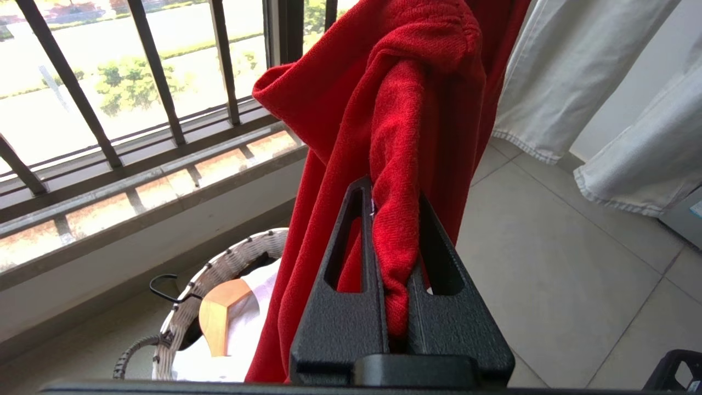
What's the z-distance of point <239, 305> from the camera?
=> Depth: 22.3 in.
Need to know how much deeper point <523, 354> is than point <35, 34>.
=> Roughly 16.2 in.
Need depth of point <684, 226> from the camera.
=> Its depth is about 46.0 in.
If I'm looking through this camera, how far away is point <482, 226>?
=> Maybe 45.0 in.
distance from camera to the laundry basket at <230, 263>?
=> The camera is 24.6 in from the laundry basket at <230, 263>.
how about point <137, 336>, is it farther than 60 in from the camera
=> no
Camera-to-point <106, 94> range?
=> 25.4 in or so.
